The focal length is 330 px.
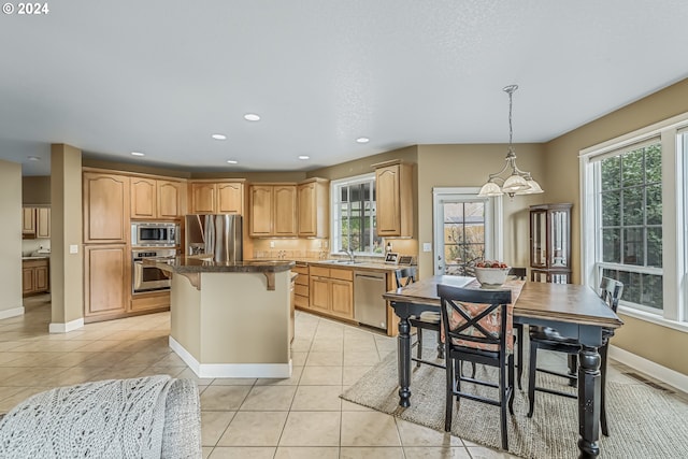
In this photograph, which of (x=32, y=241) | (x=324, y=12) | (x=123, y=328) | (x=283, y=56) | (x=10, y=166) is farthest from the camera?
(x=32, y=241)

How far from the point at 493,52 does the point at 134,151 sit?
4924mm

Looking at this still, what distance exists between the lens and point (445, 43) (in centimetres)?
215

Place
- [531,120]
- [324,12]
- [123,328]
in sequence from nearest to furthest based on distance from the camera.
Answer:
[324,12] < [531,120] < [123,328]

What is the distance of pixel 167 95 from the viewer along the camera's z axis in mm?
2930

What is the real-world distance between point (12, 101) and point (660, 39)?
5260mm

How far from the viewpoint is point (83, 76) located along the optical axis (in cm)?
257

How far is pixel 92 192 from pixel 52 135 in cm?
101

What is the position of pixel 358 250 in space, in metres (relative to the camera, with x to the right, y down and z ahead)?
(0.25, 0.37, 5.57)

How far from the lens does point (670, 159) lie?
2.86m

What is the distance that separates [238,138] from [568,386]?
4403 millimetres

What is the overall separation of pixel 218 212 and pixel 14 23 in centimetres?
417

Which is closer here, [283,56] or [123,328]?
[283,56]

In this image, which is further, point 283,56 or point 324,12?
point 283,56

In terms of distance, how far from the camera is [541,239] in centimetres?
408

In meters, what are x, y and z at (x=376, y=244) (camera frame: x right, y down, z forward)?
(0.54, 0.25, 5.32)

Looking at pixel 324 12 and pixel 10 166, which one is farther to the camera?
pixel 10 166

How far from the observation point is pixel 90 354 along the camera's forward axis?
3611 millimetres

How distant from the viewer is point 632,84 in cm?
281

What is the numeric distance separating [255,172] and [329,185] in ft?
5.16

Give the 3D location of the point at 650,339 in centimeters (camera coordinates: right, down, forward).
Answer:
(286, 102, 304)

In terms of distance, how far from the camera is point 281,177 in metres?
6.43

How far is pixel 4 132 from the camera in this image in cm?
398
